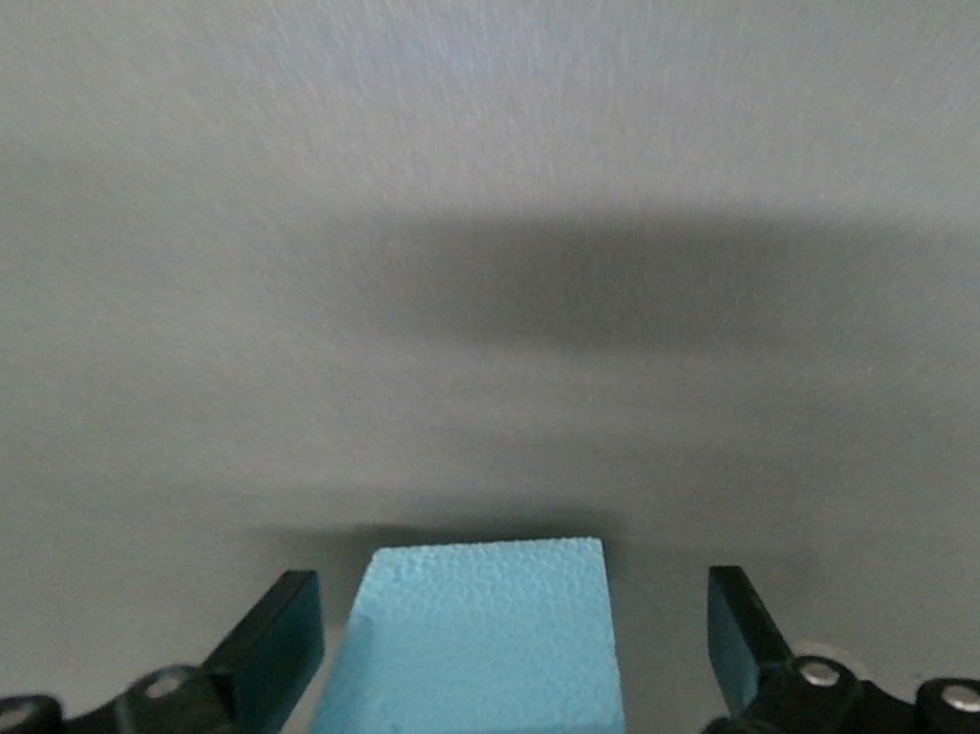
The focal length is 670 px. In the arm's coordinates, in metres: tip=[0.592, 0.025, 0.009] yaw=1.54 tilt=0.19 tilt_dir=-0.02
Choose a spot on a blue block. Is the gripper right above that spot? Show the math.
Blue block: pixel (475, 636)
Spot straight below the gripper: (520, 580)
Error right in the picture ≈ -0.007 m
Error up in the picture ≈ 0.012 m, after correcting for the viewing angle (in raw pixels, the point is below the landing spot)
Picture right, in the arm's axes = (cos(yaw), sin(yaw)) = (cos(1.54), sin(1.54)) = (0.031, 1.000)
Picture up, in the arm's axes = (-sin(yaw), cos(yaw)) = (-1.000, 0.031)
Move = error right × picture right + error up × picture up = -0.007 × (0.031, 1.000) + 0.012 × (-1.000, 0.031) = (-0.012, -0.007) m
Target = tip + move = (0.592, 0.025) + (-0.012, -0.007) = (0.580, 0.018) m
Distance to move = √((-0.012)² + (-0.007)²) = 0.014 m
Lined up (within 0.02 m)? 0.014 < 0.02, so yes
